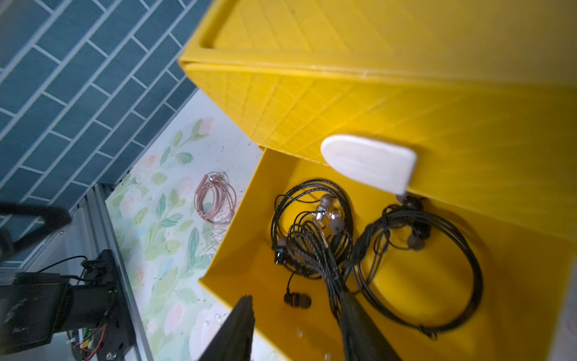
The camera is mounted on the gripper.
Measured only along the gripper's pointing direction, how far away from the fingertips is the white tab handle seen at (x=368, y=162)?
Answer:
1.0 cm
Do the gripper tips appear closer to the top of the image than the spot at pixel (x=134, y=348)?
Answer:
yes
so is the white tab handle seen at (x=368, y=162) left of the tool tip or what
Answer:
no
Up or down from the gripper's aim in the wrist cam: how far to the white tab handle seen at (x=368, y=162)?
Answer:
6.1 cm up
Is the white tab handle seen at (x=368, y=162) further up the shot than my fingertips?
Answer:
yes
